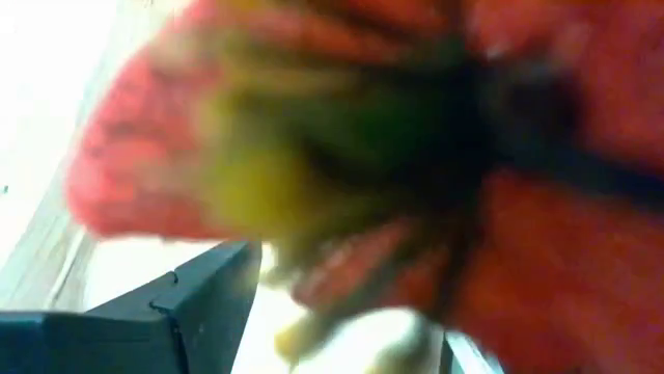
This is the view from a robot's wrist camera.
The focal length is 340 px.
the spot at pixel (147, 297) z distance from camera ... 62 millimetres
camera-nearest of the spot at pixel (182, 275) and the spot at pixel (119, 293) ... the spot at pixel (182, 275)
the spot at pixel (114, 289) camera depth ... 212 millimetres
the spot at pixel (75, 301)–the spot at pixel (24, 112) distance ... 115 millimetres
3D distance between the spot at pixel (147, 297) and the spot at pixel (182, 275) ... 10 millimetres
closer to camera (the spot at pixel (162, 296) vs the spot at pixel (75, 301)) ... the spot at pixel (162, 296)
